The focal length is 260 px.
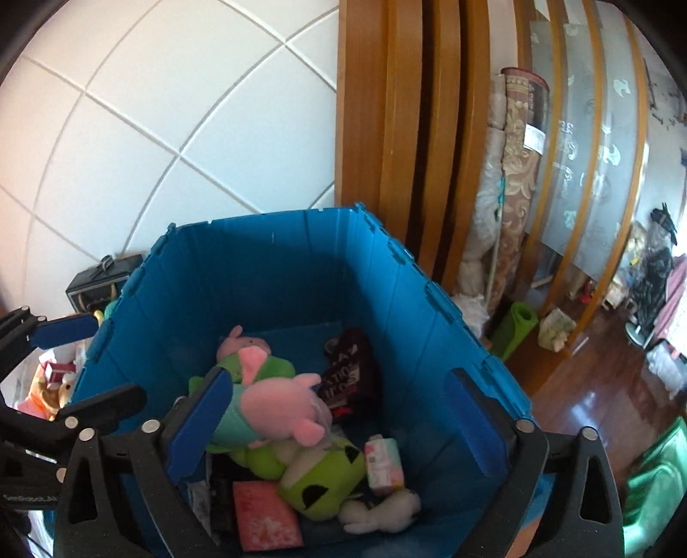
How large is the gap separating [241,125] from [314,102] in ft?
0.743

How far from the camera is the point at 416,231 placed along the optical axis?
893 mm

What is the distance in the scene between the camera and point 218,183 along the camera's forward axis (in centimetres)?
69.5

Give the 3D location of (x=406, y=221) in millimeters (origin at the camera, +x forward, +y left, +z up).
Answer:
(826, -223, 231)

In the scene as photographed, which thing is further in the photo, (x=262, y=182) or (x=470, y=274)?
(x=470, y=274)

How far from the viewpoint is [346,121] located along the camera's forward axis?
2.023 ft

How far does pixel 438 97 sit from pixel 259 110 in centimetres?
53.8

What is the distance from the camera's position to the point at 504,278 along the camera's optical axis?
109.6cm

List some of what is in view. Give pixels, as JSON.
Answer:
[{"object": "green plush", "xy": [320, 483]}, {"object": "blue crate", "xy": [275, 274]}]

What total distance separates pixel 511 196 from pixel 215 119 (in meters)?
1.124

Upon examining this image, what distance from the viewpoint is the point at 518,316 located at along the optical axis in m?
1.099

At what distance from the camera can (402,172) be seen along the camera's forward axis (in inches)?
28.39

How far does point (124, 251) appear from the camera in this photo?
2.195ft

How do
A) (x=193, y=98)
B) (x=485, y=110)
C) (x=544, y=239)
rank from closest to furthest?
(x=193, y=98), (x=485, y=110), (x=544, y=239)

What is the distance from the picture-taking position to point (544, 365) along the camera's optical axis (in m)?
0.991

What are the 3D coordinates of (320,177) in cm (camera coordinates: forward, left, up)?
(80.2, 5.7, 36.9)

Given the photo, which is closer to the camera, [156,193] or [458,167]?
[156,193]

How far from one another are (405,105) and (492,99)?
1.539 ft
